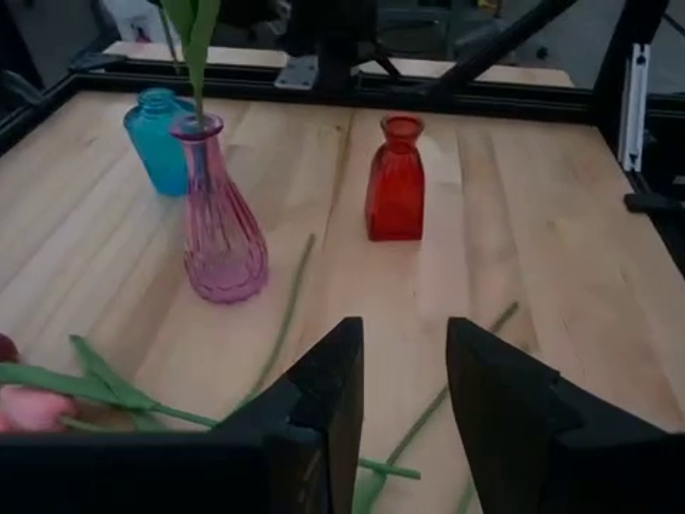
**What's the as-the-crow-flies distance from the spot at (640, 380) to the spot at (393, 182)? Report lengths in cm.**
Around 25.0 centimetres

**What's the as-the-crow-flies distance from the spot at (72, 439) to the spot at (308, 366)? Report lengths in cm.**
Around 4.5 centimetres

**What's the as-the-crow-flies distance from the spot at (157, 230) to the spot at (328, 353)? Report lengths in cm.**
Around 41.1 centimetres

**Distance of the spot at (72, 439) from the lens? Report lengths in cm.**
Around 3.6 centimetres

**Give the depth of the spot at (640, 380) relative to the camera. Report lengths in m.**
Around 0.331 metres

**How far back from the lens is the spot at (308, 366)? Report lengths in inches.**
Around 3.1 inches

